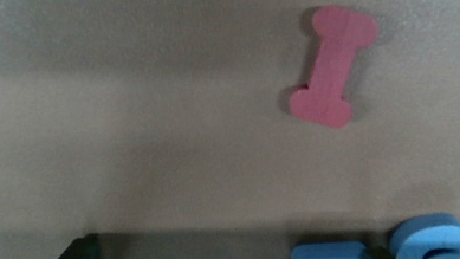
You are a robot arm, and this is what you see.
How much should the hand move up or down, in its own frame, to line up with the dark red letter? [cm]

Approximately 6.7 cm up.

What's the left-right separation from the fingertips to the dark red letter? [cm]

2.9 cm to the right, approximately.

